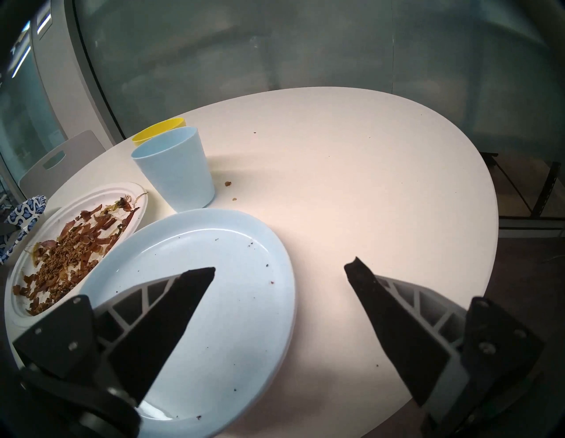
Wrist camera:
Where in the image do you see a light-blue plate, and how far from the camera (in centimetres)?
(238,275), 17.1cm
